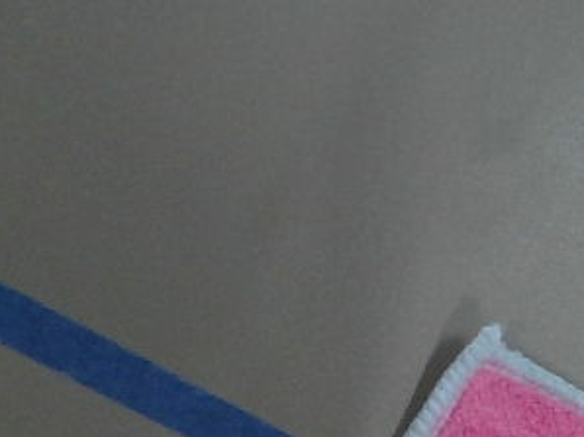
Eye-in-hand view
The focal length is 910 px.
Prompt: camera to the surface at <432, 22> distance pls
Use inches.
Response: 8.6

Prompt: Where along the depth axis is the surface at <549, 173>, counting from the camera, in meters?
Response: 0.219

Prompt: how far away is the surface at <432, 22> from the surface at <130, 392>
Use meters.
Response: 0.109

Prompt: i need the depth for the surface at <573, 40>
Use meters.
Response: 0.226

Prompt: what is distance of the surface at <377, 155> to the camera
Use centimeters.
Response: 21.0

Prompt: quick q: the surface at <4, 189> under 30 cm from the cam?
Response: yes

